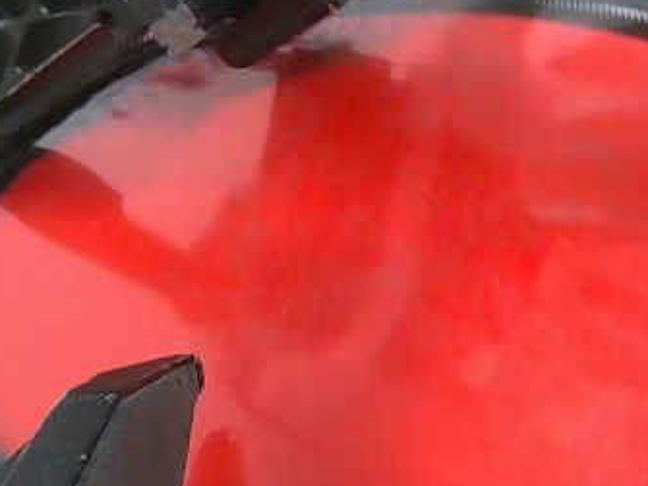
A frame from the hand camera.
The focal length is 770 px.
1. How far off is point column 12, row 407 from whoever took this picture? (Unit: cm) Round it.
The camera is 12 cm from point column 12, row 407.
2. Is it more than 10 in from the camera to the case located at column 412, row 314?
No
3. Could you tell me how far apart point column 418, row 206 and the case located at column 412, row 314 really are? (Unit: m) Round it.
That's roughly 0.03 m.
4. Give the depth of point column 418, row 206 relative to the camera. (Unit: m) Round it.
Roughly 0.14 m from the viewpoint.
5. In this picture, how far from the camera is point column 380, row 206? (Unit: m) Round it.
The depth is 0.15 m.
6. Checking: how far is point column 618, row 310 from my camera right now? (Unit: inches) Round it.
Estimated at 5 in.
